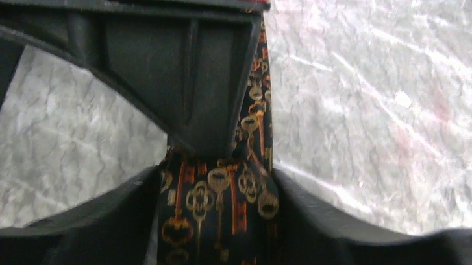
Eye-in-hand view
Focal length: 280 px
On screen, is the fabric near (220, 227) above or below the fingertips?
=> The fabric near (220, 227) appears below the fingertips in the image.
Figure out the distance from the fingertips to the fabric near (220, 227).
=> I'd put it at 0.043 metres.
